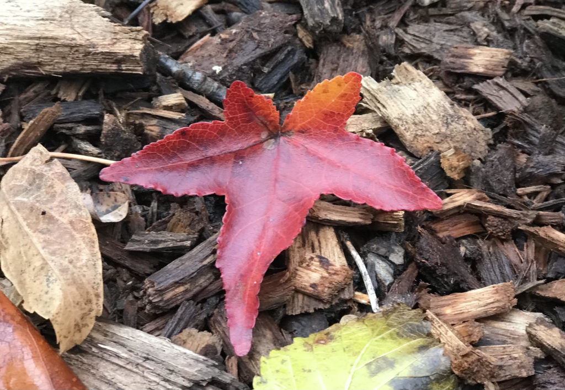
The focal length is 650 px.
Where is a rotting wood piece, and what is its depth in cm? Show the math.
Pixel: (424, 114)
Endpoints: (363, 78), (486, 151)
Size in the image = √((486 − 363)² + (151 − 78)²) = 143 px
Physical size ≈ 5.3 cm
Distance from the camera = focal length × physical size ÷ size in the image = 650 × 5.3 ÷ 143 = 24.1 cm
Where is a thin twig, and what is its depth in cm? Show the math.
Pixel: (362, 272)
Endpoints: (344, 231), (378, 311)
Size in the image = √((378 − 344)² + (311 − 231)²) = 87 px
Physical size ≈ 2.9 cm
Distance from the camera = focal length × physical size ÷ size in the image = 650 × 2.9 ÷ 87 = 21.7 cm
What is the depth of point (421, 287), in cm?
21.6
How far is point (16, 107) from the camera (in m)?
0.235
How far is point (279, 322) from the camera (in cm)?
21.2
